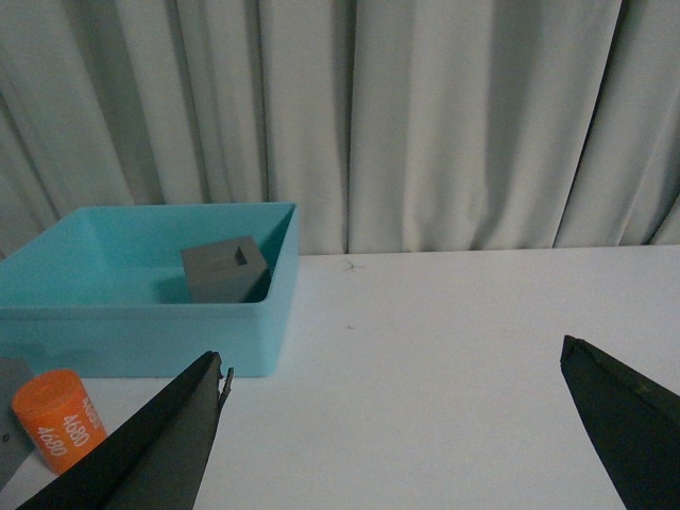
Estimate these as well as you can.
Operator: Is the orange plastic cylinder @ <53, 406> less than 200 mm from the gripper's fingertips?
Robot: No.
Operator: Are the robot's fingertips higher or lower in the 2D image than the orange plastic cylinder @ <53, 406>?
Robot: Higher.
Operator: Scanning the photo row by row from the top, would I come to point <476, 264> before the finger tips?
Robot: Yes.
